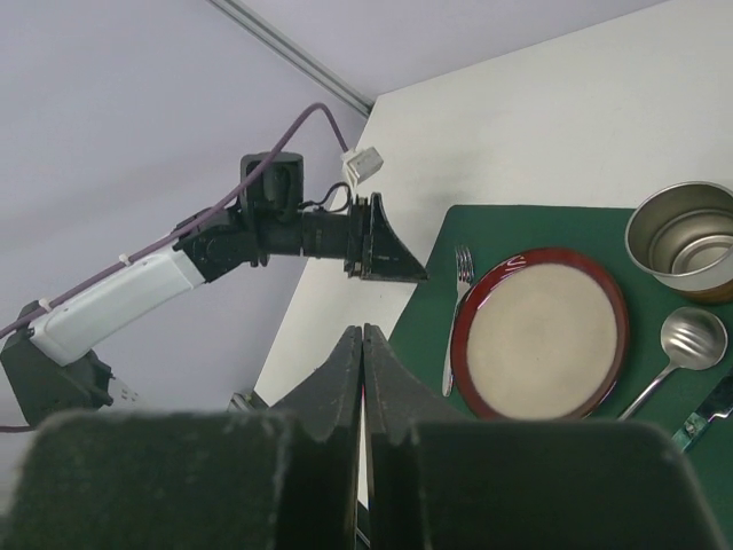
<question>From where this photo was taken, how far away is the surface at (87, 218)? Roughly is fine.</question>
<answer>79 centimeters.</answer>
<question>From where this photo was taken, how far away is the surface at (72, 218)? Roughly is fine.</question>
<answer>78 centimeters.</answer>
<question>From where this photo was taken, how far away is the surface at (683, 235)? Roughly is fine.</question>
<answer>37 centimeters.</answer>
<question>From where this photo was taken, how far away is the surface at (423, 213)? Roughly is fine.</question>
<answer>71 centimeters.</answer>
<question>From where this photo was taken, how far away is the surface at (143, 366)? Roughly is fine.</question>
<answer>89 centimeters.</answer>
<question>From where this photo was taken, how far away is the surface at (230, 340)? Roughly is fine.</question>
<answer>98 centimeters.</answer>
